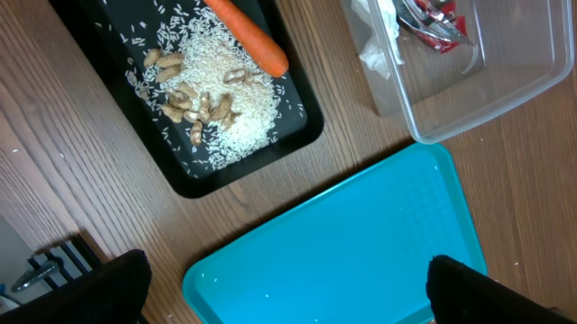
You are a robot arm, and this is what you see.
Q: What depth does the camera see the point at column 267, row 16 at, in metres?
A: In camera coordinates, the point at column 267, row 16 has a depth of 0.318 metres.
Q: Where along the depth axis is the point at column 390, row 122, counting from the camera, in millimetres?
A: The distance between the lens and the point at column 390, row 122 is 387 millimetres.
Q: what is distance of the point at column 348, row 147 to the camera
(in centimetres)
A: The point at column 348, row 147 lies at roughly 38.5 centimetres from the camera.
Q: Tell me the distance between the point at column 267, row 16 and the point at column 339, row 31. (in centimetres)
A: The actual distance between the point at column 267, row 16 and the point at column 339, row 31 is close to 8.6 centimetres.
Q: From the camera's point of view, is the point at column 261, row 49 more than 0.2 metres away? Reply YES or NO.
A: YES
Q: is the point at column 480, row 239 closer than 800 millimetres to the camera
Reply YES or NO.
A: YES
